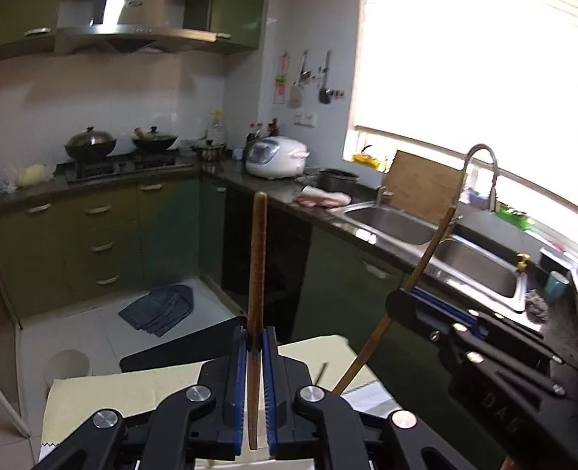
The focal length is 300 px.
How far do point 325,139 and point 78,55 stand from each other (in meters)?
1.687

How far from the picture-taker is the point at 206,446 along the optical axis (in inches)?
2.29

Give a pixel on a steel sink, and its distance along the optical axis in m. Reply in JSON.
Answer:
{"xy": [477, 268], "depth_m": 0.979}

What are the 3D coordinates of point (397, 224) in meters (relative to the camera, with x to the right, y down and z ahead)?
(0.473, -0.054, 1.229)

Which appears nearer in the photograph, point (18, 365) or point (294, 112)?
point (18, 365)

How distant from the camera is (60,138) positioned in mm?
1405

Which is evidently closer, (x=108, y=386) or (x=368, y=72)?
(x=108, y=386)

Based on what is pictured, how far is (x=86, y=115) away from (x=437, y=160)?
206.0 centimetres

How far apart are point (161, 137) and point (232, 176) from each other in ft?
1.783

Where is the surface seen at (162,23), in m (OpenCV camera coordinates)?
(-0.826, -1.551, 1.585)

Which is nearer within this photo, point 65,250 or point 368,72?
point 65,250

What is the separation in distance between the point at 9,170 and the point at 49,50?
790 millimetres

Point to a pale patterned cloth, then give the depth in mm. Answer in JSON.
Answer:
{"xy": [101, 396], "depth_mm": 368}

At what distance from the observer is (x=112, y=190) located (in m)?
1.344

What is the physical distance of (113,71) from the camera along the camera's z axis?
150.3cm

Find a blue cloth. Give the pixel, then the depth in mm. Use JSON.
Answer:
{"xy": [161, 305], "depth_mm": 1675}

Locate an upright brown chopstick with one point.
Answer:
(258, 276)

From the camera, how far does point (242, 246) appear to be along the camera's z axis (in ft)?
4.995

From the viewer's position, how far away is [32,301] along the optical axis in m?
1.181

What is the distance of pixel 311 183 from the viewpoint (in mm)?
1477

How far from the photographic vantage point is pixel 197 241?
186.7 cm

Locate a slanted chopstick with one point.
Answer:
[425, 258]
